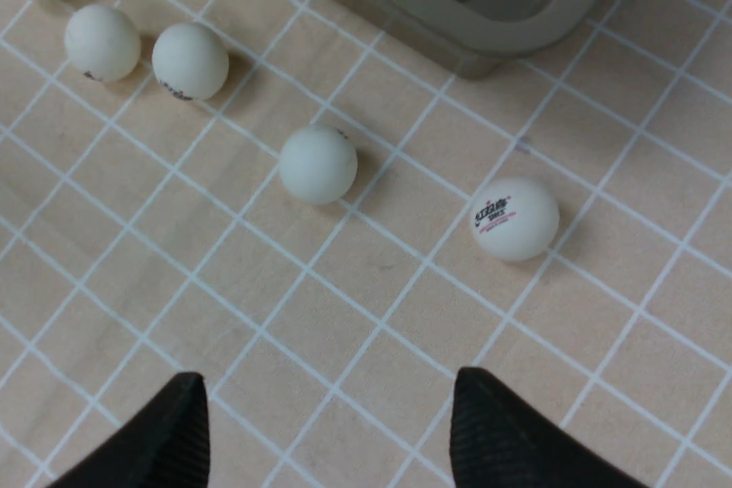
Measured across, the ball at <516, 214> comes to 39 mm.
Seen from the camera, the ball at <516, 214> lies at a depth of 278 mm.
